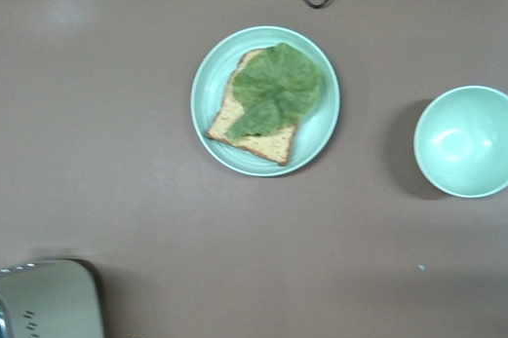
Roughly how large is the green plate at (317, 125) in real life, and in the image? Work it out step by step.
Physical size ≈ 20.0 cm
Edge pixels: (265, 26), (265, 175)
Apparent size = 175 − 26 = 149 px
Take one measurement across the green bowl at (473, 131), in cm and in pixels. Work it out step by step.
Physical size ≈ 13.6 cm
Edge pixels: (472, 86), (472, 197)
Apparent size = 197 − 86 = 111 px
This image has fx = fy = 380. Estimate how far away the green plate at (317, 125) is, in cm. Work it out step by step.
Depth = focal length × physical size / apparent size = 380 × 20.0 / 149 = 51.0 cm
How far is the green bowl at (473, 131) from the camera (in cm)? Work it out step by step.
Depth = focal length × physical size / apparent size = 380 × 13.6 / 111 = 46.6 cm
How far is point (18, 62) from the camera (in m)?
0.557
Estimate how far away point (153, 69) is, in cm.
54.1
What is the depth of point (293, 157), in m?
0.519
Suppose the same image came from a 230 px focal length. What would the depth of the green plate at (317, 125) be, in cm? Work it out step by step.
Depth = focal length × physical size / apparent size = 230 × 20.0 / 149 = 30.9 cm
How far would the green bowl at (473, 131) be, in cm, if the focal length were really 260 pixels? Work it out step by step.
Depth = focal length × physical size / apparent size = 260 × 13.6 / 111 = 31.9 cm
